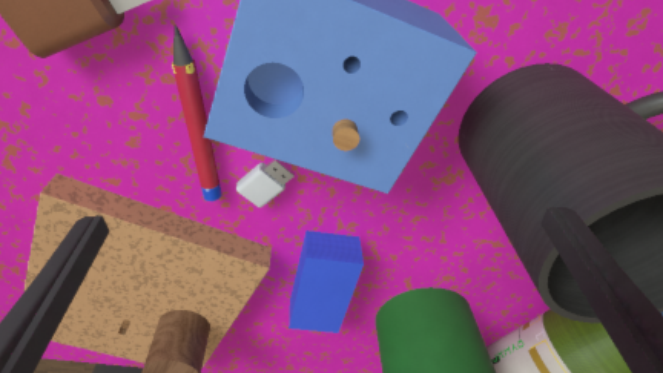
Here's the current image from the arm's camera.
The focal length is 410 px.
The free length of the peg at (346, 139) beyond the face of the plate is 0.007 metres.
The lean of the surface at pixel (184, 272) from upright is 90°.
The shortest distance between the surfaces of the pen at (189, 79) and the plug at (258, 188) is 0.009 metres.
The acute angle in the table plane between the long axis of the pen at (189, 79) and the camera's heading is 4°.
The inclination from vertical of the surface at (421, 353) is 1°.
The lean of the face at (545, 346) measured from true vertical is 2°.
